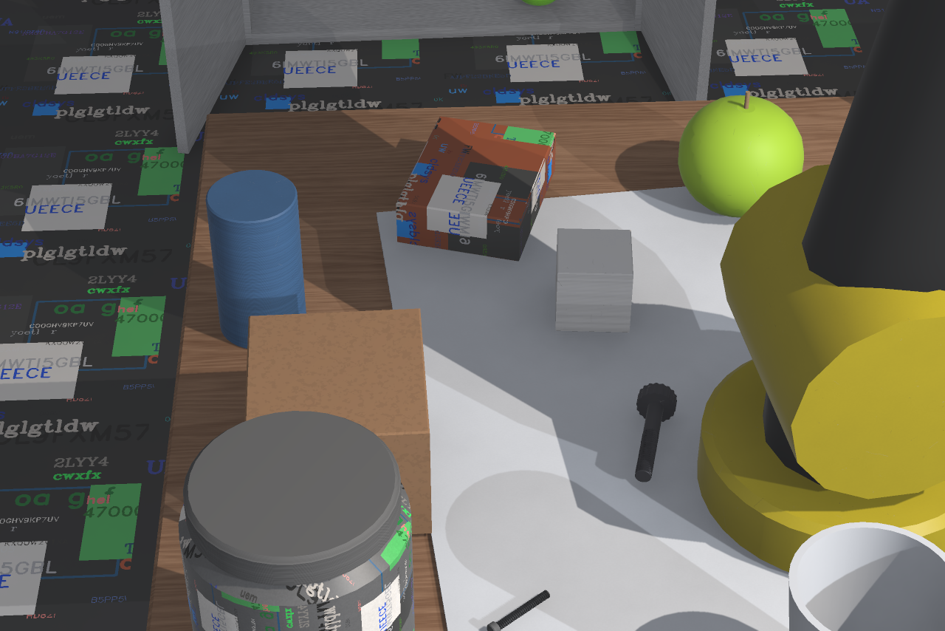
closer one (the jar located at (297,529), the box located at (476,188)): the jar
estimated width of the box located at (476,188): 3.0in
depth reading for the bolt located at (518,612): 31.1in
